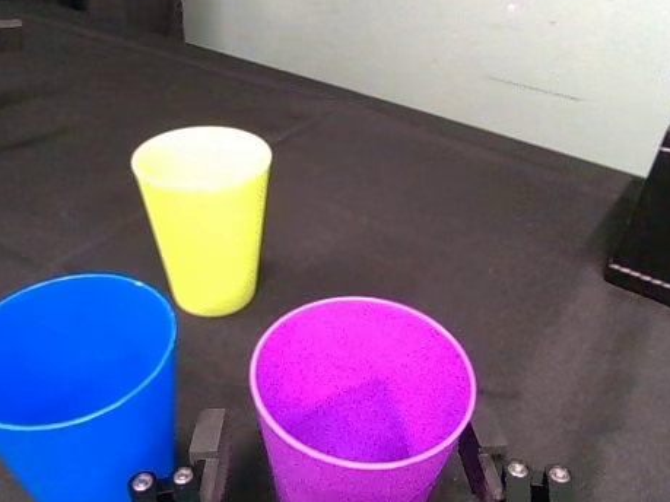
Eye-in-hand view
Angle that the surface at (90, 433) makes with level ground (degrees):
84 degrees
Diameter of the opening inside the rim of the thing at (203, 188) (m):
0.06 m
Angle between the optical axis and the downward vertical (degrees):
53 degrees
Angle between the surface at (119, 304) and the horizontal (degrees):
86 degrees
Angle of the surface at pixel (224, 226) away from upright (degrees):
8 degrees
